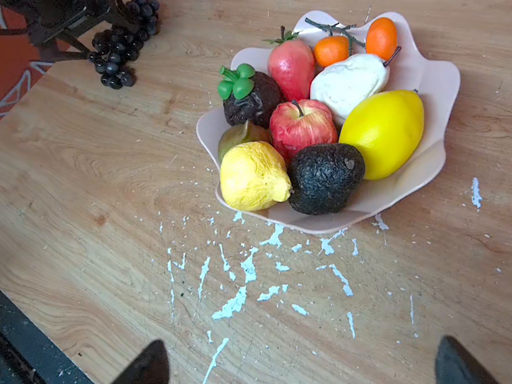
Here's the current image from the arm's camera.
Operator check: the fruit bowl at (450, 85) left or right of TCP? The fruit bowl at (450, 85) is positioned to the gripper's right.
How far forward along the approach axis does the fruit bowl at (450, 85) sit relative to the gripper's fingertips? In the pointing direction, the distance still to close between the jaws and the fruit bowl at (450, 85) is 24.0 cm.
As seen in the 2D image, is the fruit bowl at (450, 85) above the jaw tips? Yes.
